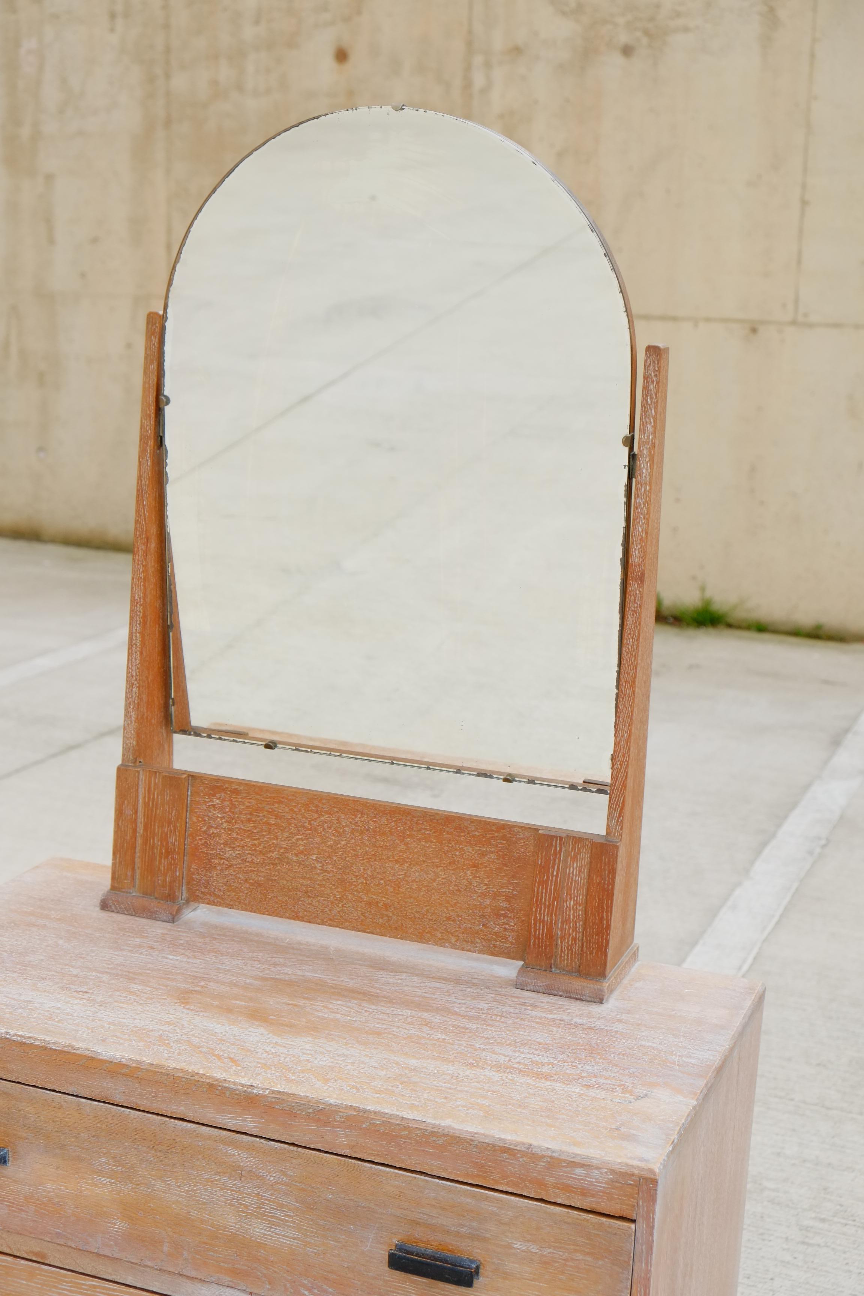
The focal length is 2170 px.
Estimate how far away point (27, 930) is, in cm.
226.4
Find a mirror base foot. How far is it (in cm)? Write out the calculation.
Location: (575, 980)
Endpoints: (516, 986), (631, 971)
Size in the image = sqrt((631 - 516)^2 + (986 - 971)^2) = 116 px
True size: about 11.5 cm
Distance from the camera = focal length * true size / size in the image = 2170 * 11.5 / 116 = 215.1 cm
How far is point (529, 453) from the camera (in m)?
2.142
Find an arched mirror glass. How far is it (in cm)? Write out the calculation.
Location: (402, 450)
Endpoints: (365, 113), (433, 761)
Size in the image = sqrt((433 - 365)^2 + (761 - 113)^2) = 652 px
True size: about 65.6 cm
Distance from the camera = focal length * true size / size in the image = 2170 * 65.6 / 652 = 218.3 cm
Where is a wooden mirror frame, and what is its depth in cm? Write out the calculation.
Location: (371, 836)
Endpoints: (127, 732), (635, 846)
Size in the image = sqrt((635 - 127)^2 + (846 - 732)^2) = 521 px
True size: about 53.1 cm
Distance from the camera = focal length * true size / size in the image = 2170 * 53.1 / 521 = 221.2 cm
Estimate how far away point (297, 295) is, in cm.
220.1
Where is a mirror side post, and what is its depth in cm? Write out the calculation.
Location: (609, 864)
Endpoints: (573, 994), (666, 351)
Size in the image = sqrt((666 - 573)^2 + (994 - 351)^2) = 650 px
True size: about 64.0 cm
Distance from the camera = focal length * true size / size in the image = 2170 * 64.0 / 650 = 213.7 cm
